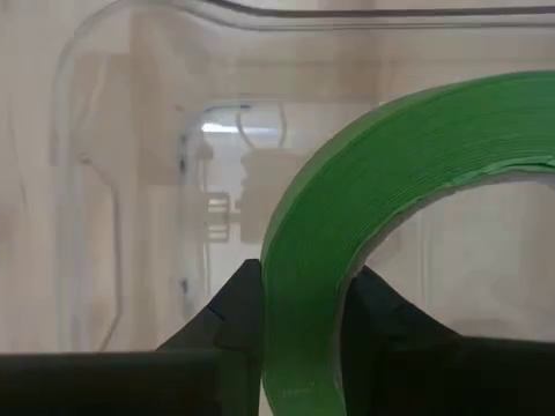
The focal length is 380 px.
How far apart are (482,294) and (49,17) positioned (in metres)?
0.304

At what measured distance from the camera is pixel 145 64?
21.4cm

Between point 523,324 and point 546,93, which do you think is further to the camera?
point 523,324

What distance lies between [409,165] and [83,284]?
0.213 meters

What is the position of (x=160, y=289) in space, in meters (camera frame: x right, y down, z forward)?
(-0.073, 0.050, 0.227)

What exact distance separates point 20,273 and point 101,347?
6.9 centimetres

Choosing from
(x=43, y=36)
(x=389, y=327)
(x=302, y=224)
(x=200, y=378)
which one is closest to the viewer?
(x=200, y=378)

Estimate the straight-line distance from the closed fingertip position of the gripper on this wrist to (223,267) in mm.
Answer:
124

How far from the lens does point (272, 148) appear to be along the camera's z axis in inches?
8.66

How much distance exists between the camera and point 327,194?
87 mm

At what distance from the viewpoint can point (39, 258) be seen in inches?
8.82

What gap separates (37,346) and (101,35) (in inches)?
7.74

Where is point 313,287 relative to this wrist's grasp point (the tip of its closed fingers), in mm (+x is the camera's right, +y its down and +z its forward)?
(4, 0, -19)

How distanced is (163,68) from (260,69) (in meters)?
0.056

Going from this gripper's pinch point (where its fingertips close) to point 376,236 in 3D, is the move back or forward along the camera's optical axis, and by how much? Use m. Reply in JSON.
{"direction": "back", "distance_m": 0.021}

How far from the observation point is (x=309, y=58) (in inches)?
8.47

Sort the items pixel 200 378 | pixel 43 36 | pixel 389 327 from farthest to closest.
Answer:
pixel 43 36, pixel 389 327, pixel 200 378

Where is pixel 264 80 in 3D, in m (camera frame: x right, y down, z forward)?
(-0.008, -0.073, 0.216)

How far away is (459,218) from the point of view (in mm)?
225

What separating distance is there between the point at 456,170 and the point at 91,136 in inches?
8.00

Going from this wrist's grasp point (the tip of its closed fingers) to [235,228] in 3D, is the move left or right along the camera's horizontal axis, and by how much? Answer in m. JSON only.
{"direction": "left", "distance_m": 0.030}

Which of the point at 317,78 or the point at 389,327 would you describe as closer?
the point at 389,327

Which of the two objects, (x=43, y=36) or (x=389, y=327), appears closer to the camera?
(x=389, y=327)

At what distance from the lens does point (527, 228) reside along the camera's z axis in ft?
0.743

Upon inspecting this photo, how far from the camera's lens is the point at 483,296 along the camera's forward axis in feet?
0.755

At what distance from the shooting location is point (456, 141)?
85mm

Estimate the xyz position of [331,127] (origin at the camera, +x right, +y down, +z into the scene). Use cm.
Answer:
(3.1, -4.6, 21.9)
